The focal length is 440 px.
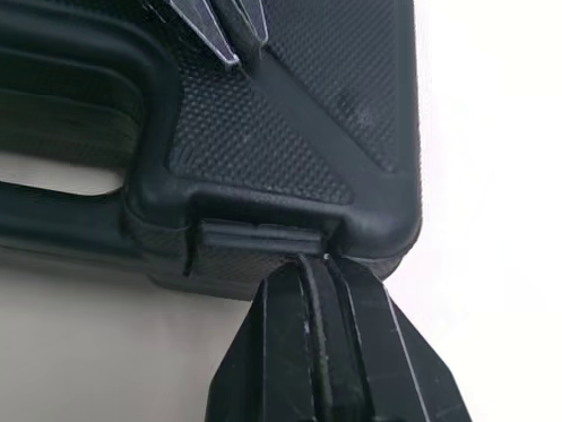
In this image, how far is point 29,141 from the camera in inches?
5.24

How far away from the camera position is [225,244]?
0.09 metres

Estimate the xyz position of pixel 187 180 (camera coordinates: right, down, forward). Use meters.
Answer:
(-0.018, -0.006, 0.088)

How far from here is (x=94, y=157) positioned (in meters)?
0.14

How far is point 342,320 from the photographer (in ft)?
0.22

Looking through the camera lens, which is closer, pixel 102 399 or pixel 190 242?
pixel 190 242

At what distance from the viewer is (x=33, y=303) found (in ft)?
0.40

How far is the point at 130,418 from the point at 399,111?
0.335 feet

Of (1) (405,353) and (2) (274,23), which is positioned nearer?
(1) (405,353)

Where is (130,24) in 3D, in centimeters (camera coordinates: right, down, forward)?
(-3.4, -4.2, 10.1)

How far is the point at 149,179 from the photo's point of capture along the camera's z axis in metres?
0.09

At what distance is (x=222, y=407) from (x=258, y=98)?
64 mm

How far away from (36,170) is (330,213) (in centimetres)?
9.9

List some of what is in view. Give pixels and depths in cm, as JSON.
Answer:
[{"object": "latch", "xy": [254, 240], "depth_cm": 9.1}]

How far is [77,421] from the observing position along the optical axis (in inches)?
4.40

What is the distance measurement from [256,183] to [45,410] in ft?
0.27

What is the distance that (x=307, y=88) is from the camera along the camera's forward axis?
0.10 metres

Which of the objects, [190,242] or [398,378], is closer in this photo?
[398,378]
